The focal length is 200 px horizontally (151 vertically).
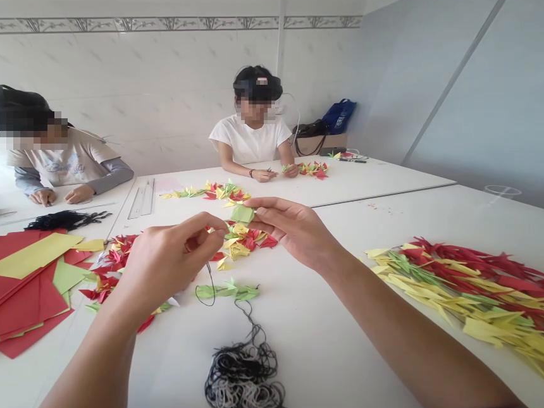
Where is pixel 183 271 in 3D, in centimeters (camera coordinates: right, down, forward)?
(-8.1, 8.3, 17.0)

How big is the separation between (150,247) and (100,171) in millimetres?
1069

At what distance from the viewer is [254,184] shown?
0.851m

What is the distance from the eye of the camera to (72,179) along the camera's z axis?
33.30 inches

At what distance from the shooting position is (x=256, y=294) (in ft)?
1.217

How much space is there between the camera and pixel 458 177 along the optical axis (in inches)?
64.19

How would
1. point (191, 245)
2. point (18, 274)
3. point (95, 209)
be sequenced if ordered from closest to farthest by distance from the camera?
point (191, 245) < point (18, 274) < point (95, 209)

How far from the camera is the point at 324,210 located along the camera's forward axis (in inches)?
28.17

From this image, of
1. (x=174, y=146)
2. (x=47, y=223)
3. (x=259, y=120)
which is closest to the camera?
(x=47, y=223)

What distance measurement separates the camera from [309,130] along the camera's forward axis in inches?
81.48

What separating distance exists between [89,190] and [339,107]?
6.866 feet

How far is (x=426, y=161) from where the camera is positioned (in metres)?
1.628

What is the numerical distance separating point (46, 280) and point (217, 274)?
0.383 metres

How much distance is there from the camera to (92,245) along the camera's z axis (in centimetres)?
45.5

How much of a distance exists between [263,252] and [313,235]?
0.917 feet

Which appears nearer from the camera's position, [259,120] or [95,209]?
[95,209]

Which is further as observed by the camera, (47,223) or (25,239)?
(47,223)

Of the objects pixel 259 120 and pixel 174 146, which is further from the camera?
pixel 174 146

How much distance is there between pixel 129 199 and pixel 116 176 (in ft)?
0.757

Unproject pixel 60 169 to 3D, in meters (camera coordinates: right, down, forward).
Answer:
(-1.010, -0.226, 0.795)

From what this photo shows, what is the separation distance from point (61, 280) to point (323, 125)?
2.319 metres

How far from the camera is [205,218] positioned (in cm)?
19.2

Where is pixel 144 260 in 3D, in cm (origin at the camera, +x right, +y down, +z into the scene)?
(-11.0, 6.5, 15.4)
